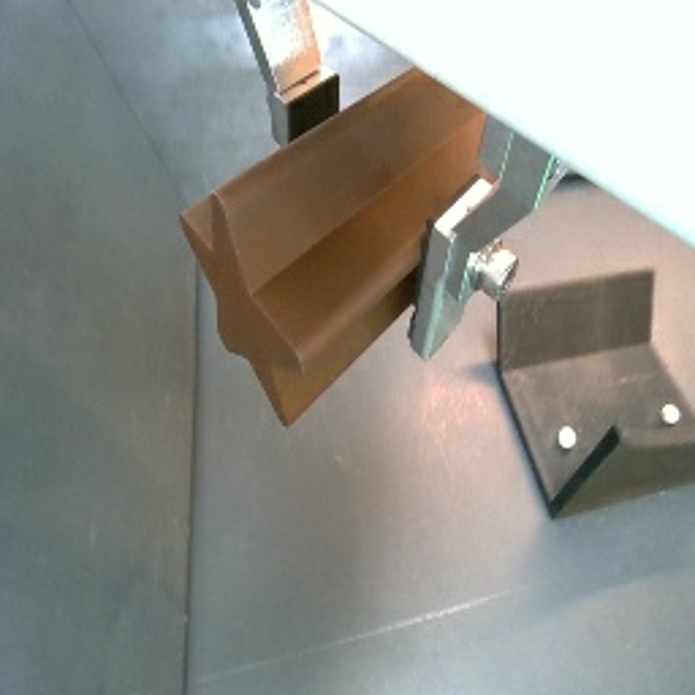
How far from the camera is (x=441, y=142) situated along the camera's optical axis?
0.462ft

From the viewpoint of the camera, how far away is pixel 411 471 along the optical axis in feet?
0.856

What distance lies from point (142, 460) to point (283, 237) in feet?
0.518

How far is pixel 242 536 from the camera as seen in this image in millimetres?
238

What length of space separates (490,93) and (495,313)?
272 mm

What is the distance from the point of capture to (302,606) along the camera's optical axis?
8.76 inches

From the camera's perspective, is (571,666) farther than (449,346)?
No

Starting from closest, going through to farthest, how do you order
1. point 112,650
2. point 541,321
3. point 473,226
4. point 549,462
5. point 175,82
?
point 473,226, point 112,650, point 549,462, point 541,321, point 175,82

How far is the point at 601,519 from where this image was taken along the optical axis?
0.251m

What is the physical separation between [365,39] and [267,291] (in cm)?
30.8

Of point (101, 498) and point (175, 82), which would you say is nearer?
point (101, 498)

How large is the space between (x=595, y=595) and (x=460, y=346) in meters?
0.139

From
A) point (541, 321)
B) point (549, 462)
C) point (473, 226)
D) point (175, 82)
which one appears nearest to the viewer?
point (473, 226)

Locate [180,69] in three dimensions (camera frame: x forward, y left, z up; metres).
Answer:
(0.333, 0.125, 0.167)

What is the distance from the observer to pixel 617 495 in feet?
0.808

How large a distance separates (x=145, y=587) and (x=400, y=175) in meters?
0.181

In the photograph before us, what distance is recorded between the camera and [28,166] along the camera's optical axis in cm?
23.2

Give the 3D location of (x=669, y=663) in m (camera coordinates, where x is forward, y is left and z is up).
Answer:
(0.217, -0.170, -0.121)

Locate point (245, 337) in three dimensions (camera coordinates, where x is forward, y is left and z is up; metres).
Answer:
(0.125, 0.028, 0.003)

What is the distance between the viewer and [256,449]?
0.864 ft

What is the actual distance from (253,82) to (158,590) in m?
0.286

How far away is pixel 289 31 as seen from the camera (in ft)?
0.465

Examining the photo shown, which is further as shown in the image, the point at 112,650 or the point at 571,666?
the point at 571,666
